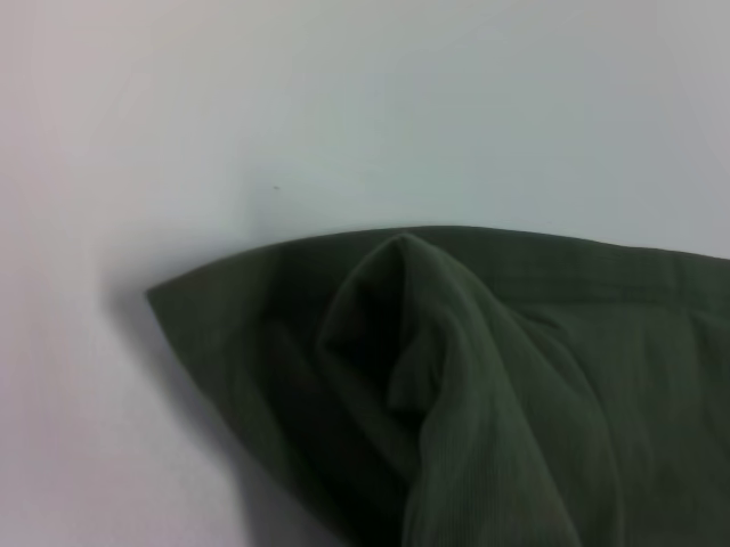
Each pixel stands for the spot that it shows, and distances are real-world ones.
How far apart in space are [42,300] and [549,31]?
0.859 ft

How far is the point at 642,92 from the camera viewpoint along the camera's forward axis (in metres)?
0.361

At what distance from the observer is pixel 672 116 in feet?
1.216

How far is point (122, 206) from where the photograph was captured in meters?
0.193

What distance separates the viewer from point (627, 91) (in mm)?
354

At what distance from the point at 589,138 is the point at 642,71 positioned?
7.5 cm

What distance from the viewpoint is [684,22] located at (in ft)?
1.330

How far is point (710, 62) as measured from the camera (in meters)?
0.410

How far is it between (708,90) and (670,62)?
0.033 metres

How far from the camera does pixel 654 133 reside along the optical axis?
356 mm

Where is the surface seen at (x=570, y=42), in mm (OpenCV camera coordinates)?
(103, -114, 339)

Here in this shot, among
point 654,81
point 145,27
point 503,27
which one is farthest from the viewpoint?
point 654,81

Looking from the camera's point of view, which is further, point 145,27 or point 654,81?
point 654,81

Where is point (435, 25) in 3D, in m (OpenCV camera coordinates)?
(0.032, -0.104, 0.288)

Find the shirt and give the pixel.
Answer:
(457, 377)

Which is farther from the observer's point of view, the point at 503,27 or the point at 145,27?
the point at 503,27

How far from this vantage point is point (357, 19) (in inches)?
10.39
